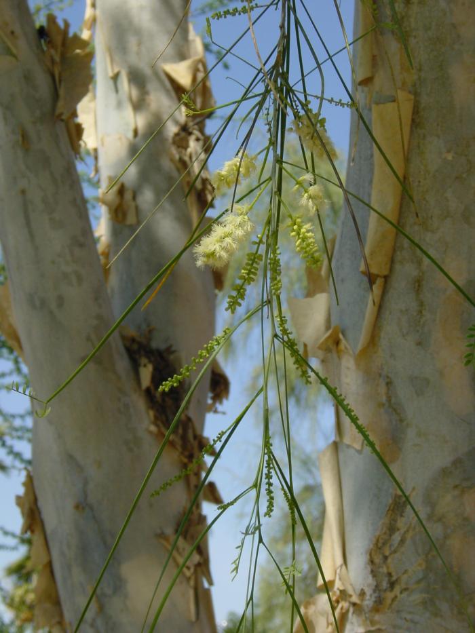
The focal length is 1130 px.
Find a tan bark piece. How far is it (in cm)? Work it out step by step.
Location: (387, 178)
Endpoints: (376, 273), (397, 90)
Span in the image = sqrt((397 - 376)^2 + (273 - 90)^2) = 184 px
Real span: about 12.7 cm
Depth = focal length * real span / span in the image = 1130 * 12.7 / 184 = 78.0 cm
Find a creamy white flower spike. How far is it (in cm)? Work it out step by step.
Location: (224, 238)
Endpoints: (199, 267), (249, 207)
Span in the image = sqrt((249 - 199)^2 + (267 - 207)^2) = 78 px
Real span: about 4.1 cm
Depth = focal length * real span / span in the image = 1130 * 4.1 / 78 = 59.4 cm
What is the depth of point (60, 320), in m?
1.033
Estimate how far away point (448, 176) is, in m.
0.760
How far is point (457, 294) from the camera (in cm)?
74.8
